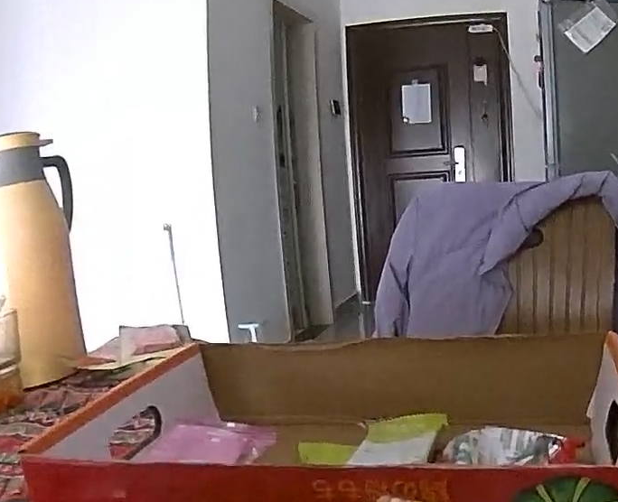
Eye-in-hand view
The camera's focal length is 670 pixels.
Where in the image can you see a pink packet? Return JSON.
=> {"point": [203, 443]}
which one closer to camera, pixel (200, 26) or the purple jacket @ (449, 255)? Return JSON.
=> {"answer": "purple jacket @ (449, 255)"}
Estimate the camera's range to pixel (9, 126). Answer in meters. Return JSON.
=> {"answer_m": 3.29}
